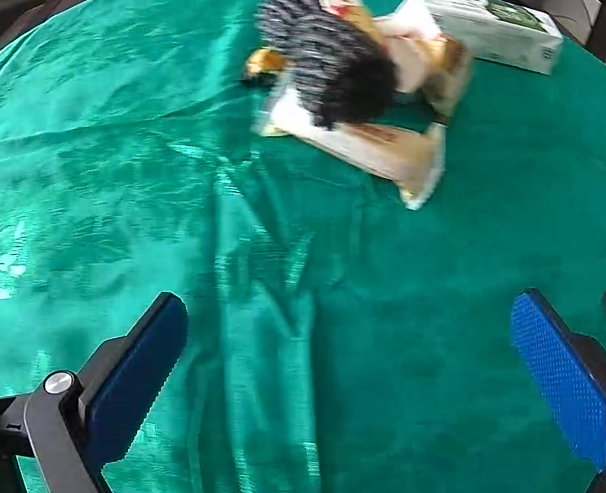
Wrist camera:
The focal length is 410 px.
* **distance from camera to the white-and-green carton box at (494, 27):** 245mm
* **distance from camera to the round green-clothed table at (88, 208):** 186mm
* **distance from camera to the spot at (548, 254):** 172mm
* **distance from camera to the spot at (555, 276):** 165mm
